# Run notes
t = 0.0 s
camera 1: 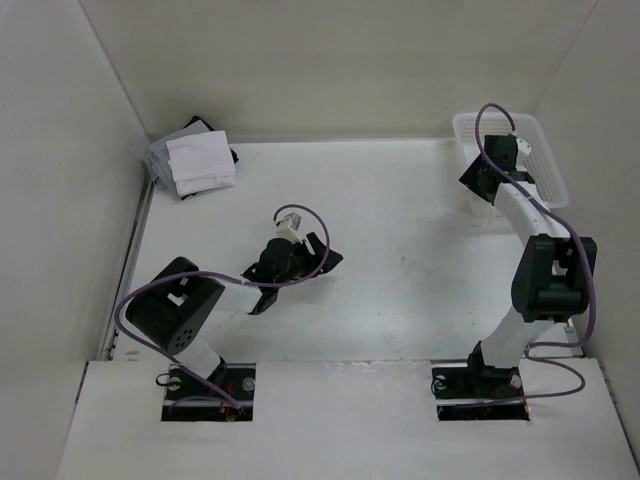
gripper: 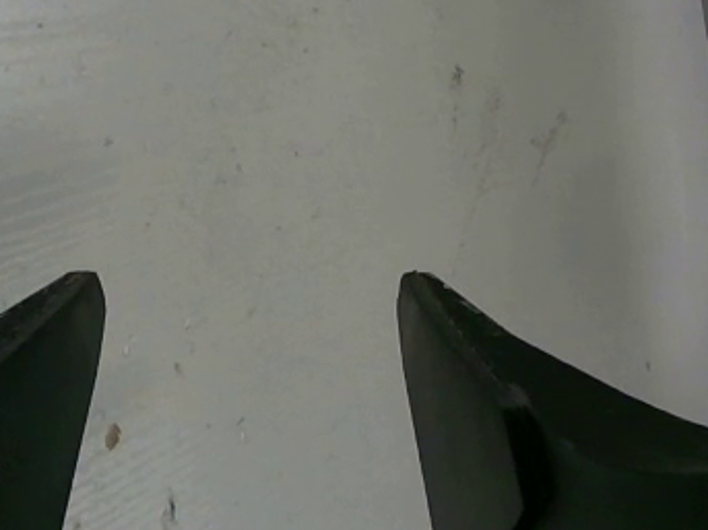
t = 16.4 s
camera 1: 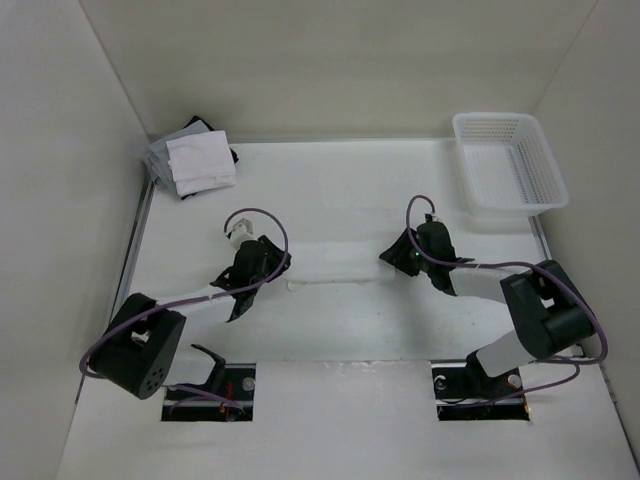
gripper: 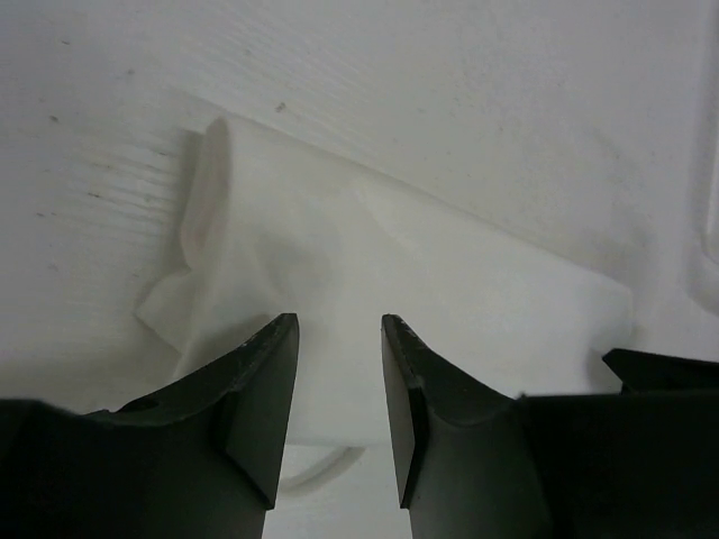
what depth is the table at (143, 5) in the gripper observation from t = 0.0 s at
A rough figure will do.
20 centimeters
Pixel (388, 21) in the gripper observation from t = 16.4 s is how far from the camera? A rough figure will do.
21 centimeters
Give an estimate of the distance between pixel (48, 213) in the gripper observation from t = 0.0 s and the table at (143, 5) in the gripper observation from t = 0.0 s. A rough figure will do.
6 centimeters
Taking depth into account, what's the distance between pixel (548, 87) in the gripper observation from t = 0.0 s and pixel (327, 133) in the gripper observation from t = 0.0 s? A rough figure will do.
17 centimeters
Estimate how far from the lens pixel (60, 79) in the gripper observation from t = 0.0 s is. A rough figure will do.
18 centimeters
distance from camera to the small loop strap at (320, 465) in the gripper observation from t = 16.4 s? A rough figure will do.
20 centimeters
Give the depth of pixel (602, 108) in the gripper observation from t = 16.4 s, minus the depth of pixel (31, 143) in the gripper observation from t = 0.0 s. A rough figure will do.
17 centimeters
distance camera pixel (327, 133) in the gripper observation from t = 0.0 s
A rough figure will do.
25 centimeters
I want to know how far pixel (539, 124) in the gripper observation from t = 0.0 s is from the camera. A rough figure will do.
38 centimeters
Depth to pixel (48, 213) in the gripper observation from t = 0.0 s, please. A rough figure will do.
17 centimeters
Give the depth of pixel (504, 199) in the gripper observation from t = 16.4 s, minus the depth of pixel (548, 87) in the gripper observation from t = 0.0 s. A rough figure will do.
-12 centimeters
